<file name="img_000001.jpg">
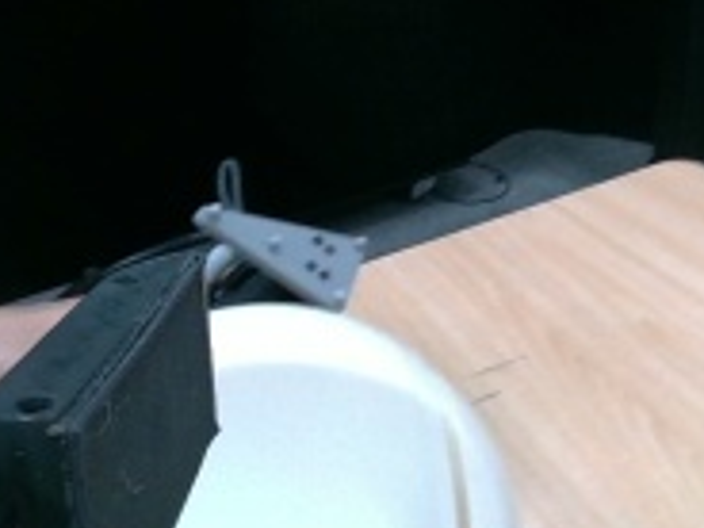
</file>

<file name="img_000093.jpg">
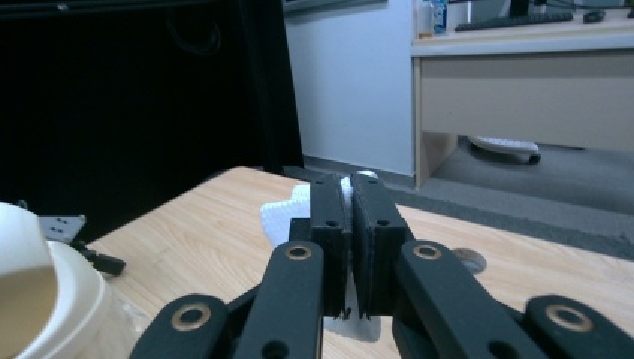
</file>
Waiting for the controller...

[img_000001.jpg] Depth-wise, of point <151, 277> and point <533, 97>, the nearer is point <151, 277>.
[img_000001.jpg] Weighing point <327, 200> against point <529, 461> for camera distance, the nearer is point <529, 461>.
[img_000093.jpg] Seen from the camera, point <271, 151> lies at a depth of 181 cm.
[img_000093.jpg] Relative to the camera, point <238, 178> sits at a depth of 73 cm.
